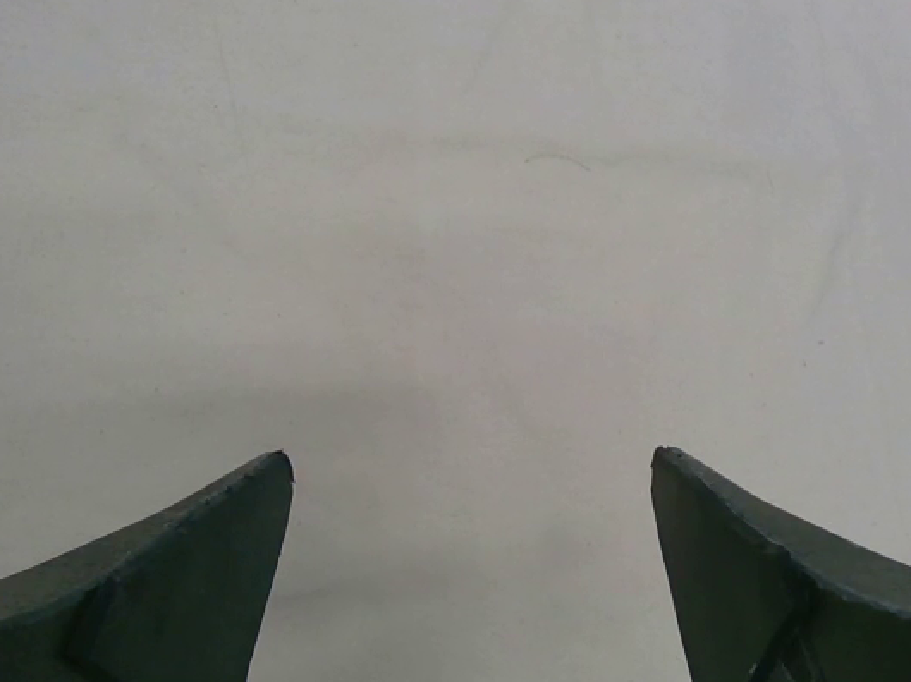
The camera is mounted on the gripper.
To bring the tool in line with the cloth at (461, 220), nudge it left.
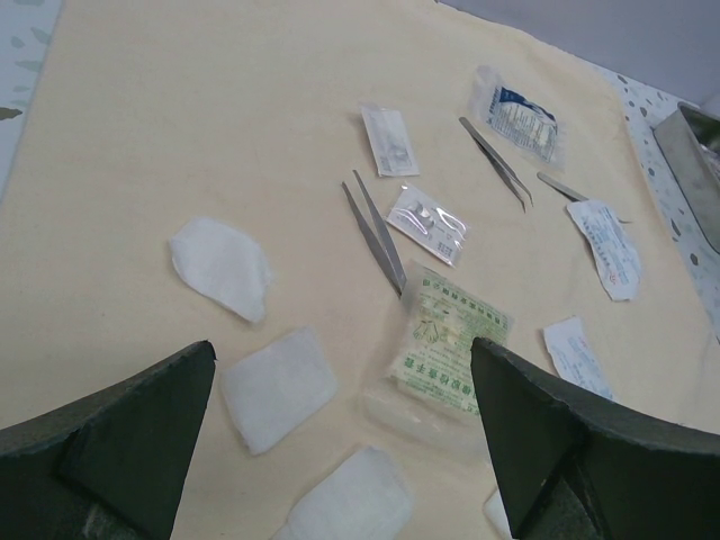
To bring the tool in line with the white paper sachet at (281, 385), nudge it left.
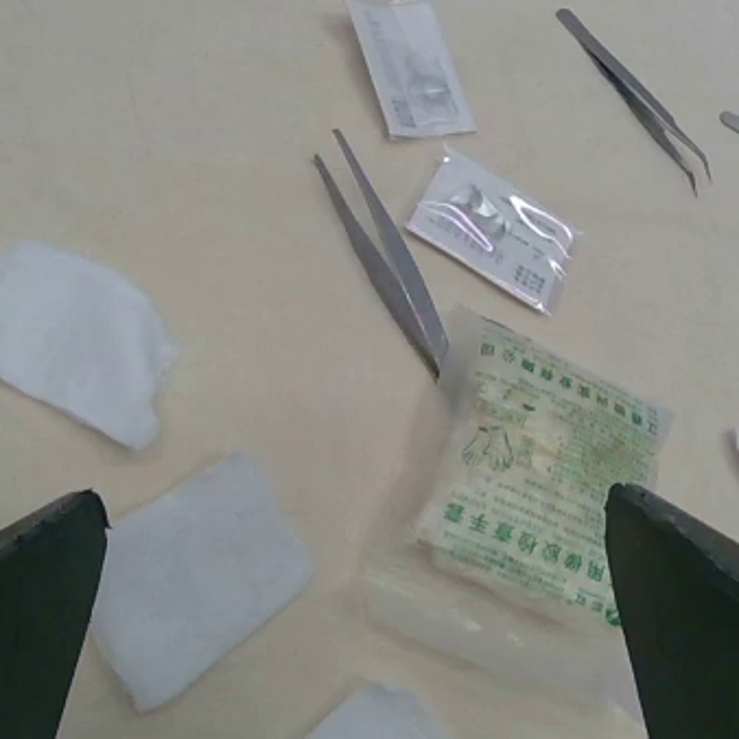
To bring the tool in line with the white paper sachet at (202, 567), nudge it left.
